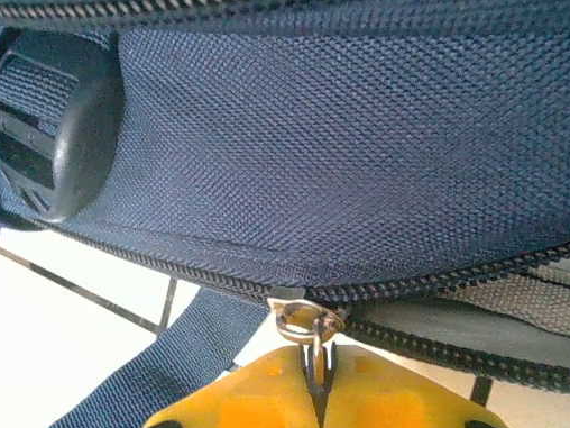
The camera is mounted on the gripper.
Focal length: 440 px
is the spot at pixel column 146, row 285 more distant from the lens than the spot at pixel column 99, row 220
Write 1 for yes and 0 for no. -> 1
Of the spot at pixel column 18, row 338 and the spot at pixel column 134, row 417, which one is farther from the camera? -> The spot at pixel column 18, row 338.
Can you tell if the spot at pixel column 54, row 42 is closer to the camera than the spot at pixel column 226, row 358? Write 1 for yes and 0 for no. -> 1
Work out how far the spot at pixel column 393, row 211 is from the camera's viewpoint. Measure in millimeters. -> Around 74 millimeters.
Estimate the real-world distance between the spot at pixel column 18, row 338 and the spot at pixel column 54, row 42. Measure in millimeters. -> Around 151 millimeters.
